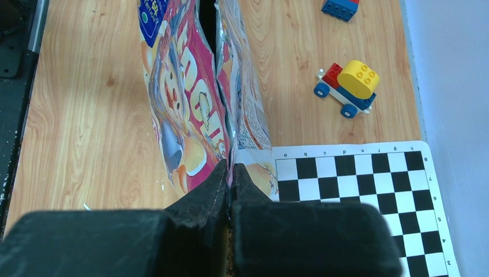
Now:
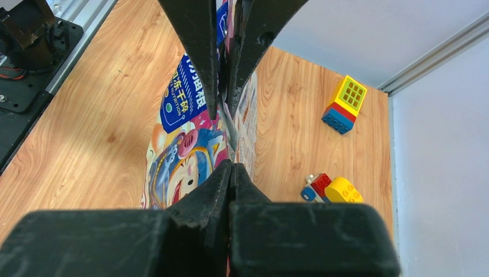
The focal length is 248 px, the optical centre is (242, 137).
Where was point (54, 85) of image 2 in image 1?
[35, 42]
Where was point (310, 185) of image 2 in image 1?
[322, 80]
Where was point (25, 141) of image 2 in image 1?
[30, 103]
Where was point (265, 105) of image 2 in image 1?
[257, 9]
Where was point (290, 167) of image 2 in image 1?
[298, 67]
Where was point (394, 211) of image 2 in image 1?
[415, 89]
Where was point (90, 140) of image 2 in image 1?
[90, 88]
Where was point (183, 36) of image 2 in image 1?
moved
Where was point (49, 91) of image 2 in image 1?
[32, 49]
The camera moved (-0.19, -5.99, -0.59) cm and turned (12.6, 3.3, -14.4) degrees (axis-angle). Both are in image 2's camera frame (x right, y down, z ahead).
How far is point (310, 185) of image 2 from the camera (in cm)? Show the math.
Same point in image 1: (322, 80)
Lens distortion: small
Corrected for the turn = (322, 80) rotated by (-12.6, -3.3, 14.4) degrees = (310, 154)
Disparity in y = 154 - 185 = -31 px
Pixels from centre = 154 - 137 = 17 px
Depth = (focal length · move down - pixels from centre · move ahead) / disparity = (248 · (-5.99) - 17 · (-0.59)) / (-31) = (-1485.52 - (-10.03)) / (-31) = -1475.49 / (-31) = 47.6 cm
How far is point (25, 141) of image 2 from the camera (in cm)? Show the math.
Same point in image 1: (30, 103)
Lens distortion: small
Corrected for the turn = (30, 103) rotated by (-12.6, -3.3, 14.4) degrees = (20, 102)
Disparity in y = 102 - 141 = -39 px
Pixels from centre = 102 - 137 = -35 px
Depth = (focal length · move down - pixels from centre · move ahead) / disparity = (248 · (-5.99) - (-35) · (-0.59)) / (-39) = (-1485.52 - 20.65) / (-39) = -1506.17 / (-39) = 38.6 cm
